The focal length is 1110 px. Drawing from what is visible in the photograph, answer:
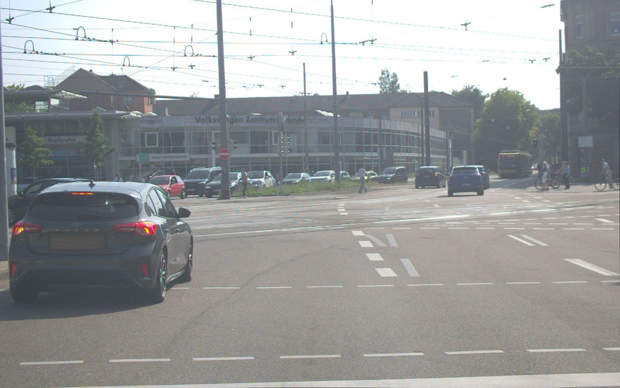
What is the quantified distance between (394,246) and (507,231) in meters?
5.00

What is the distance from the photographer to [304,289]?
1499cm

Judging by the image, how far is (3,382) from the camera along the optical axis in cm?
815

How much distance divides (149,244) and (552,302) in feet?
15.9

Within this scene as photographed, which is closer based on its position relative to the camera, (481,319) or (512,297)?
(481,319)

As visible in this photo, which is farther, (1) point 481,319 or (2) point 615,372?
(1) point 481,319

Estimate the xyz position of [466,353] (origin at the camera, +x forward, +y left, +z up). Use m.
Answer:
(9.47, -1.36, -1.39)

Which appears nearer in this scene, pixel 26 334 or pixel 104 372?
pixel 104 372

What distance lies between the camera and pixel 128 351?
965cm

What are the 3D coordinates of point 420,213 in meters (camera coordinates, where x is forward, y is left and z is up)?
(34.57, -3.53, -0.73)

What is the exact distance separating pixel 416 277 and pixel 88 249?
5.87 m

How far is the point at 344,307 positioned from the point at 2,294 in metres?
4.54

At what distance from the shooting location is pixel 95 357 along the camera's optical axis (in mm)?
9275

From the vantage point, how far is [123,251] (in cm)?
1215

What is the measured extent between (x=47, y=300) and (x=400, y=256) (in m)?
9.09

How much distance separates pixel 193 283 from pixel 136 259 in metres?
3.26

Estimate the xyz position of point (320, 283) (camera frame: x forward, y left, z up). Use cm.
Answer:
(1568, -18, -132)

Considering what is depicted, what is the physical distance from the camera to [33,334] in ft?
34.8

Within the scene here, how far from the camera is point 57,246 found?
39.7 ft

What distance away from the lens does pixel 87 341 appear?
1015 centimetres

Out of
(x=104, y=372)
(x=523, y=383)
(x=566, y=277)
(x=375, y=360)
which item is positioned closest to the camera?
(x=523, y=383)

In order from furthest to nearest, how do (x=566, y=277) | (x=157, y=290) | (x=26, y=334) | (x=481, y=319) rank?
(x=566, y=277)
(x=157, y=290)
(x=481, y=319)
(x=26, y=334)

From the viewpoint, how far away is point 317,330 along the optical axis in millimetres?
10872
